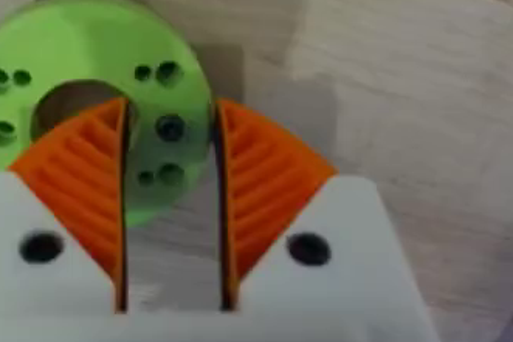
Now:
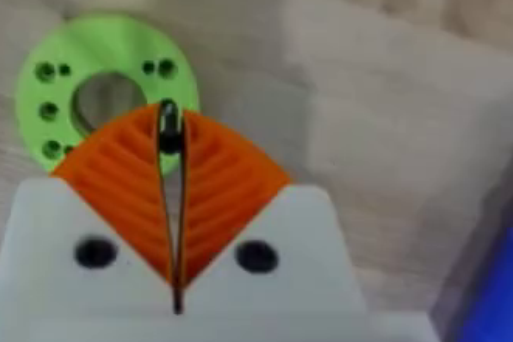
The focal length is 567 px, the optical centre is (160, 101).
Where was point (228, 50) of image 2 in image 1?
[265, 42]
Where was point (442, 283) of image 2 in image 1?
[506, 326]
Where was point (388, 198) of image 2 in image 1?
[455, 231]
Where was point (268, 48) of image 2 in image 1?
[321, 41]
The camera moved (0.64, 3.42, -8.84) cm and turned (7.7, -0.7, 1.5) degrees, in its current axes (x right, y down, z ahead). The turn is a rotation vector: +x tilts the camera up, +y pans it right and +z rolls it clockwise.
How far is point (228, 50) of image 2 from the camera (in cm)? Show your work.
In image 1: (265, 42)
Lens distortion: small
Corrected for the turn = (265, 42) rotated by (-7.7, 0.7, -1.5) degrees = (271, 116)
Disparity in y = 116 − 50 = 66 px
Pixels from centre = 116 − 101 = 15 px
Depth = (focal length × move down − pixels from centre × move ahead) / disparity = (567 × 3.42 − 15 × (-8.84)) / 66 = (1939.14 − (-132.6)) / 66 = 2071.74 / 66 = 31.4 cm
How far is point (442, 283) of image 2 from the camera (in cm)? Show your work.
In image 1: (506, 326)
Lens distortion: small
Corrected for the turn = (506, 326) rotated by (-7.7, 0.7, -1.5) degrees = (546, 412)
Disparity in y = 412 − 283 = 129 px
Pixels from centre = 412 − 101 = 311 px
Depth = (focal length × move down − pixels from centre × move ahead) / disparity = (567 × 3.42 − 311 × (-8.84)) / 129 = (1939.14 − (-2749.24)) / 129 = 4688.38 / 129 = 36.3 cm
